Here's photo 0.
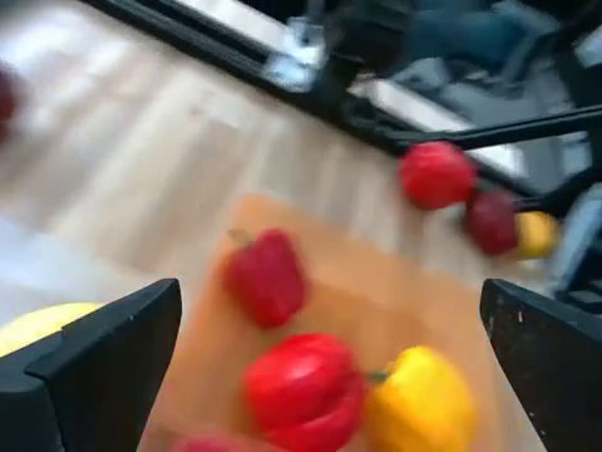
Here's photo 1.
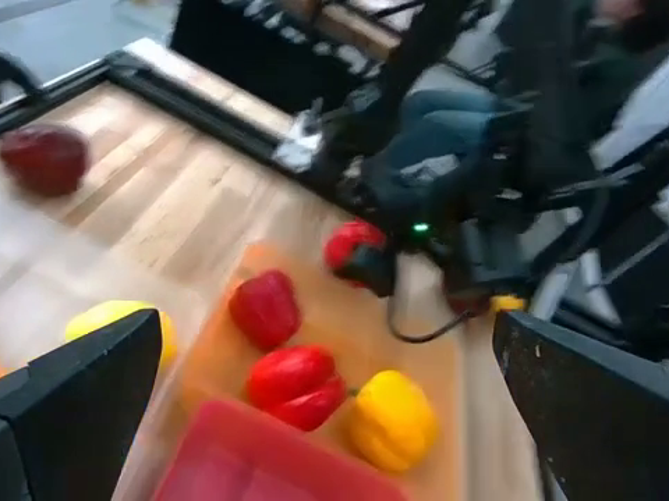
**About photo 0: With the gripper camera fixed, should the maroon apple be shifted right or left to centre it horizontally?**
Left

